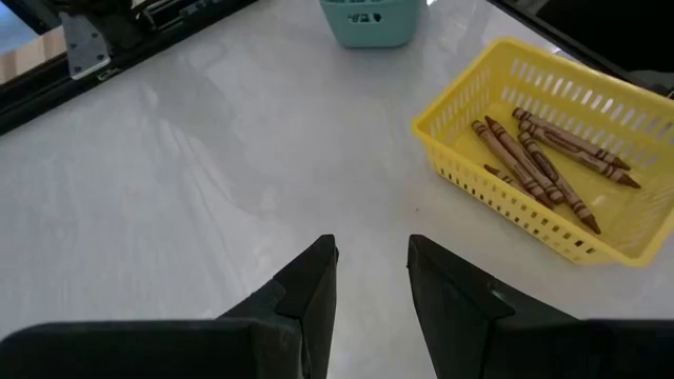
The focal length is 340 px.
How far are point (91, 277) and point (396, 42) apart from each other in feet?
1.198

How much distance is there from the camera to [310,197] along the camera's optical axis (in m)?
0.295

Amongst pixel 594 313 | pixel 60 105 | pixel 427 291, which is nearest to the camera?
pixel 427 291

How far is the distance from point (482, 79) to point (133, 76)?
0.419 m

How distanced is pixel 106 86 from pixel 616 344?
0.541 m

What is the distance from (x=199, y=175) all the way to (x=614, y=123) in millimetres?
344

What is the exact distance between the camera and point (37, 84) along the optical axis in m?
0.443

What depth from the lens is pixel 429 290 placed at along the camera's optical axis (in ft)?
0.282

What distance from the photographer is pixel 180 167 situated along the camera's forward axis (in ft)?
1.117

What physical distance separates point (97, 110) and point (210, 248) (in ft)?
0.889

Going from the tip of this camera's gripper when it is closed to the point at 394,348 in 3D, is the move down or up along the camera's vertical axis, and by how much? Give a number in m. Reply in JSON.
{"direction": "down", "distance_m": 0.084}

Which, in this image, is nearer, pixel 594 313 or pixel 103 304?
pixel 594 313

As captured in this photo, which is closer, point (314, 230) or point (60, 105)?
point (314, 230)

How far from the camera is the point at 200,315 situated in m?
0.260

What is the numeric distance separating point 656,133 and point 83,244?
0.464 meters

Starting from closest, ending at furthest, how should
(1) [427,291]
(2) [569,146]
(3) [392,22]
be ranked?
1. (1) [427,291]
2. (2) [569,146]
3. (3) [392,22]

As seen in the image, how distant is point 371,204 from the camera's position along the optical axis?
28.0cm

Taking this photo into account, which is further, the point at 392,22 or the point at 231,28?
the point at 231,28

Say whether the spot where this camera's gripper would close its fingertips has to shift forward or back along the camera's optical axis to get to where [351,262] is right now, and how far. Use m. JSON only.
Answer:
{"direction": "forward", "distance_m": 0.149}

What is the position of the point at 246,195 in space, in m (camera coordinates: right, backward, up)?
(-0.084, -0.308, -0.003)

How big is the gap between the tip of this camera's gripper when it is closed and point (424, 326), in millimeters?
28

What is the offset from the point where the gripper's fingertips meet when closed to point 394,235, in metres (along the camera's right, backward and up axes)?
(0.032, -0.154, -0.014)

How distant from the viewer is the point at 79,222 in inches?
12.94

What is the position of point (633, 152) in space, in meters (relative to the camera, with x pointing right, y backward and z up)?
(0.206, -0.238, 0.028)

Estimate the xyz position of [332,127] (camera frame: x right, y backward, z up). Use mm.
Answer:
(-8, -330, 62)

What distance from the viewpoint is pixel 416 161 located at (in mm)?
293

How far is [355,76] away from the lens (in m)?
0.359
